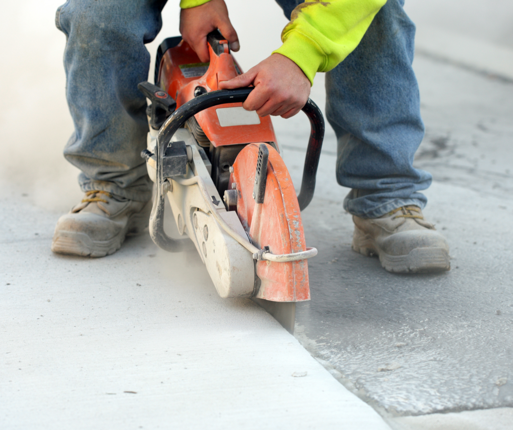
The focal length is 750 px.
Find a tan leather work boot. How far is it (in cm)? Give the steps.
Location: (99, 224)
Edge pixels: (51, 243), (150, 206)
Apparent size = sqrt((150 - 51)^2 + (243 - 206)^2) = 106 px
Actual size: about 22.0 cm
Depth = focal length * actual size / apparent size = 750 * 22.0 / 106 = 155.7 cm
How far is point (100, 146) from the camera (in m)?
1.563
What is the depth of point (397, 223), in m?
1.526
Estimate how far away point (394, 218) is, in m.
1.537
